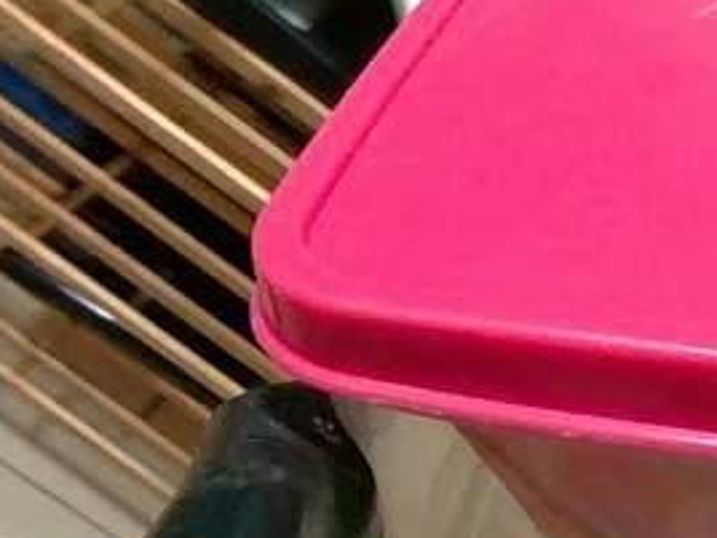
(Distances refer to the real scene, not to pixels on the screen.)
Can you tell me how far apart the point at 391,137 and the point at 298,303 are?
0.03 metres

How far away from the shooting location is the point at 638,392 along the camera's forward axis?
0.07 m

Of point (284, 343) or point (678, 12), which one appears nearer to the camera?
point (284, 343)

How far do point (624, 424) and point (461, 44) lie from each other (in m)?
0.05

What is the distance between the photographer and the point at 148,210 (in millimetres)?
754

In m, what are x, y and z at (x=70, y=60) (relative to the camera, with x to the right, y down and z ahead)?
(-0.145, -0.107, 0.604)

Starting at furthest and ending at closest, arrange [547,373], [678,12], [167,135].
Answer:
[167,135] > [678,12] > [547,373]

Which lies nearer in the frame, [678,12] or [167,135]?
[678,12]

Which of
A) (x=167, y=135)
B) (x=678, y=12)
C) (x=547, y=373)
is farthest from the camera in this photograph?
(x=167, y=135)

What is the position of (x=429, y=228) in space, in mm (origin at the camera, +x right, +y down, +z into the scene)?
(6, -3, 88)

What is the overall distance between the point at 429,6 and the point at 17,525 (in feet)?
2.65

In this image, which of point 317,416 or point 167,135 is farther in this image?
point 167,135

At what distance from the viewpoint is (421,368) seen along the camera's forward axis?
8.0cm

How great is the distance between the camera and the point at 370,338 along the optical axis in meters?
0.08

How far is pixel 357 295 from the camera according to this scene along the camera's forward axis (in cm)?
8.1

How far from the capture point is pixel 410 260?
0.08 metres

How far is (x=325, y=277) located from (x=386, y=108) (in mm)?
27

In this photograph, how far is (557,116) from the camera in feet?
0.33

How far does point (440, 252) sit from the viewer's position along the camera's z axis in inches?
3.35

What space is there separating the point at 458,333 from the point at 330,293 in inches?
0.41

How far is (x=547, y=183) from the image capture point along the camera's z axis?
0.09 metres

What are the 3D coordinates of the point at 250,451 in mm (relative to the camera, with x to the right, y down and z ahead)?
(-8, 14, 87)

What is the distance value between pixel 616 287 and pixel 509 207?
0.01m
